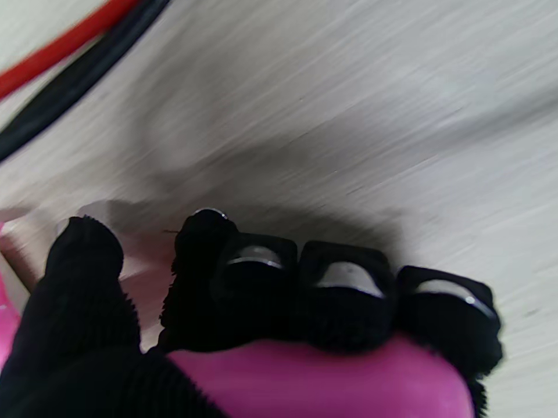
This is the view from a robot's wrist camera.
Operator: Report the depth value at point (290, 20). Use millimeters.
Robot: 93 mm.
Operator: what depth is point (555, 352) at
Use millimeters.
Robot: 114 mm.
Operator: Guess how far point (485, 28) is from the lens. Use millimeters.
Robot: 91 mm.
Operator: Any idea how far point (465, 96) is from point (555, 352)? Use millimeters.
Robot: 91 mm.
